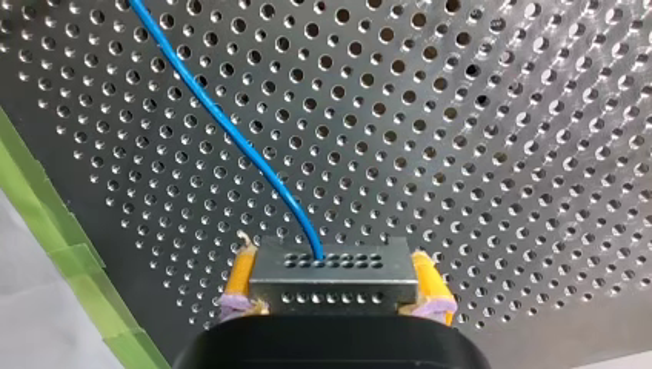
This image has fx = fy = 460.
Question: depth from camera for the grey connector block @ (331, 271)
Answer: 0.115 meters

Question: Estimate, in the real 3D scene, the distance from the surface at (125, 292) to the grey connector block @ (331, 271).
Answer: 0.325 meters

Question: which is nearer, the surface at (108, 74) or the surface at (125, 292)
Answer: the surface at (108, 74)

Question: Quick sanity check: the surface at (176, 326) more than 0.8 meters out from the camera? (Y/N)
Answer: N

